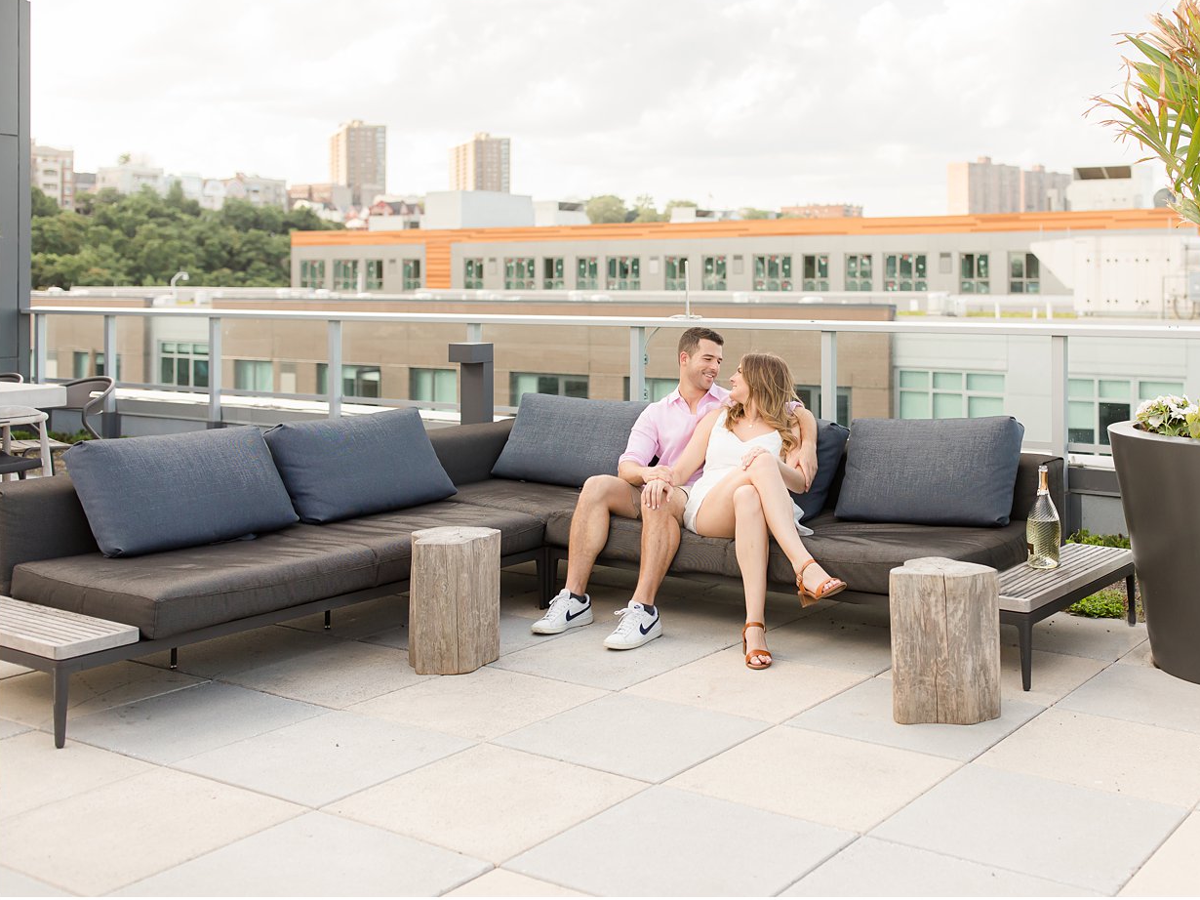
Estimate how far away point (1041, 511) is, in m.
4.199
